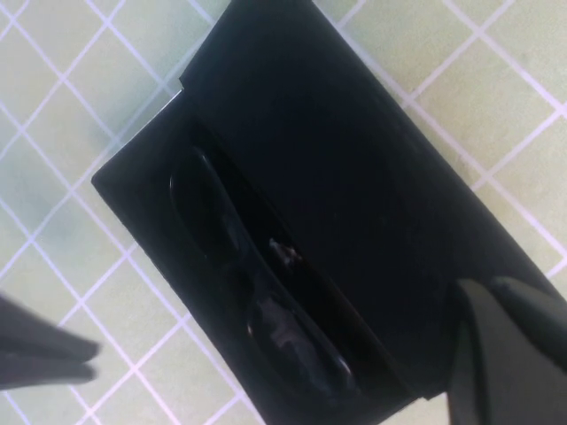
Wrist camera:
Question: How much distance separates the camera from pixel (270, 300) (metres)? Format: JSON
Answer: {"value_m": 0.233}

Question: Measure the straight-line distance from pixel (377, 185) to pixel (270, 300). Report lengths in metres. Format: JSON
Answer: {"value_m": 0.068}

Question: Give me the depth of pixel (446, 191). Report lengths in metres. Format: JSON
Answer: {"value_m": 0.203}

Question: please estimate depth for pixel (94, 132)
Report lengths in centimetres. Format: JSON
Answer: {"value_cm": 29.1}

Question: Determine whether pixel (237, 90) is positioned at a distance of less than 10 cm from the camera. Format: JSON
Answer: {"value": false}

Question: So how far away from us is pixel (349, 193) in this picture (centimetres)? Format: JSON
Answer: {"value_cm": 21.6}

